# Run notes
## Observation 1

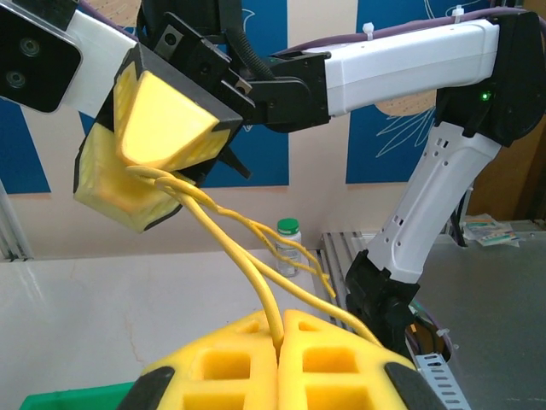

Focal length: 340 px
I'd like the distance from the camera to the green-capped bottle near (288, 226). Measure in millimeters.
616
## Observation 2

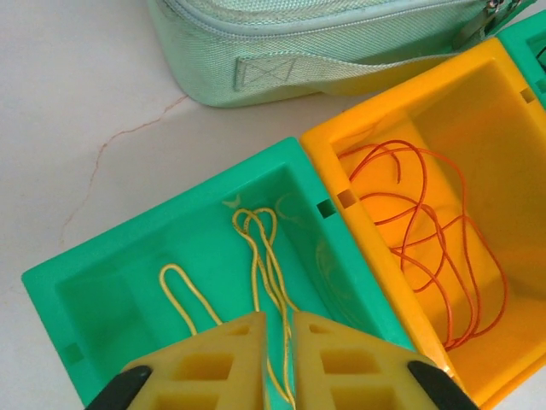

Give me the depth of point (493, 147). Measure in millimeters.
190
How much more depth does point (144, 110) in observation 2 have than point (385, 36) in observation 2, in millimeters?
40
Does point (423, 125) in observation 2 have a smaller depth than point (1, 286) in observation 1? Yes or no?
Yes.
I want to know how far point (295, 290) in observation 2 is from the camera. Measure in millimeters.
208
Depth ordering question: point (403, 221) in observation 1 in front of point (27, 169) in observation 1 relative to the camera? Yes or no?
Yes.
